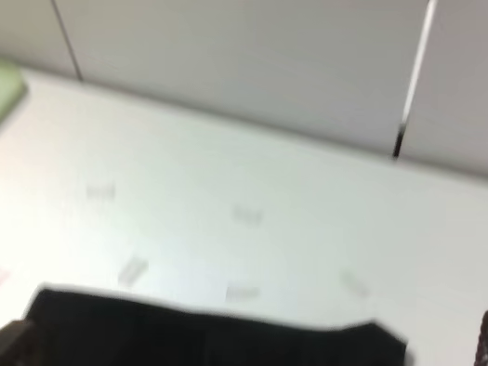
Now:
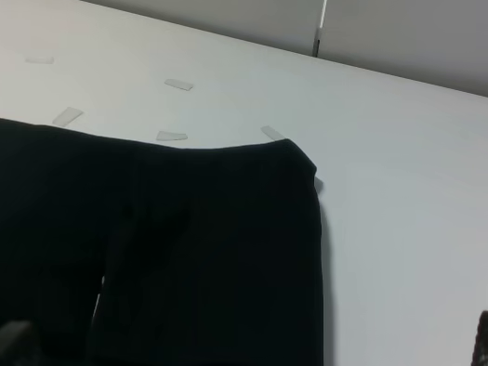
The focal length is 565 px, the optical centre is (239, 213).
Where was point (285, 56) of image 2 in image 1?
[363, 161]
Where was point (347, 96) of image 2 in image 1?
[437, 217]
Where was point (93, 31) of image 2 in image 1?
[152, 142]
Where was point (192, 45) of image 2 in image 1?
[259, 154]
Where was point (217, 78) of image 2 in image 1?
[288, 200]
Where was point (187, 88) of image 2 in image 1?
[256, 218]
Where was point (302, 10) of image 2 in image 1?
[382, 114]
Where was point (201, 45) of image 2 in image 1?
[268, 153]
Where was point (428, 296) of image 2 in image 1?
out of view
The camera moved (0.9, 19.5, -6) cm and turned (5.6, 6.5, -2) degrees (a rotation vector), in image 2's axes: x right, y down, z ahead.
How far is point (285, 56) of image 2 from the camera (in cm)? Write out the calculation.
In image 1: (363, 161)
Lens distortion: small
Corrected for the turn = (363, 161) rotated by (-5.6, -6.5, 2) degrees = (298, 220)
Parallax in y = 220 - 56 = 164 px
Pixels from centre = 220 - 213 = 7 px
Depth = (focal length × move down - pixels from centre × move ahead) / parallax = (565 × 19.5 - 7 × (-6)) / 164 = (11017.5 - (-42)) / 164 = 11059.5 / 164 = 67.4 cm
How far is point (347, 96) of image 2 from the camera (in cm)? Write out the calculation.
In image 1: (437, 217)
Lens distortion: small
Corrected for the turn = (437, 217) rotated by (-5.6, -6.5, 2) degrees = (367, 277)
Parallax in y = 277 - 96 = 181 px
Pixels from centre = 277 - 213 = 64 px
Depth = (focal length × move down - pixels from centre × move ahead) / parallax = (565 × 19.5 - 64 × (-6)) / 181 = (11017.5 - (-384)) / 181 = 11401.5 / 181 = 63.0 cm
